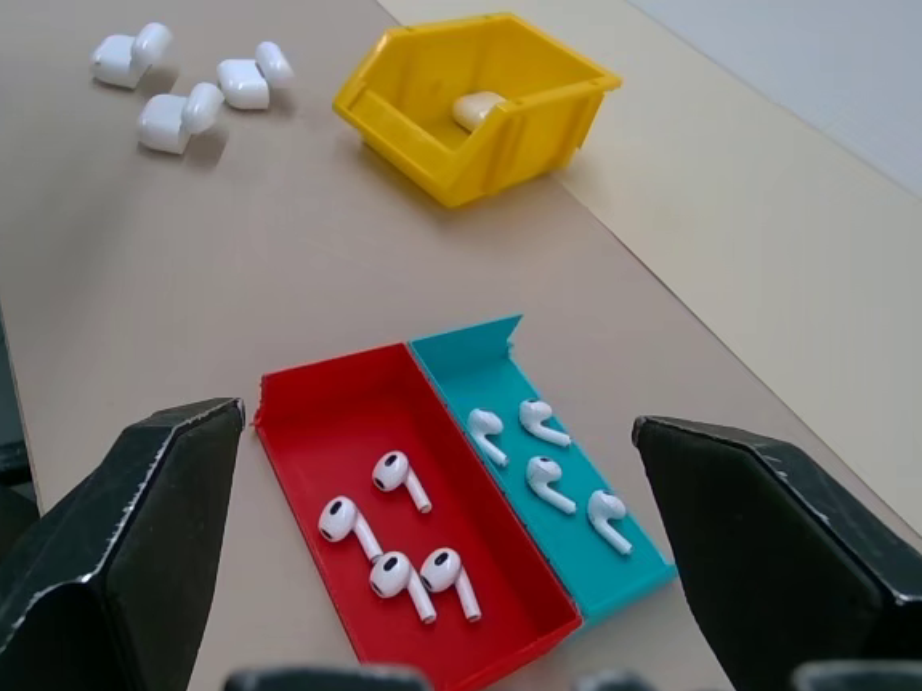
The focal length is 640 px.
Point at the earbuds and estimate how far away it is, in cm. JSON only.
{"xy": [392, 560], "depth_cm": 25.1}
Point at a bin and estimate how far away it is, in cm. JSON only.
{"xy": [457, 153], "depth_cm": 40.1}
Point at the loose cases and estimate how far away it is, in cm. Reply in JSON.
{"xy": [165, 124], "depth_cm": 39.6}
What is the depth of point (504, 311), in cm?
37.5
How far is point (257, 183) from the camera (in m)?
0.408
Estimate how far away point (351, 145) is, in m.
0.460
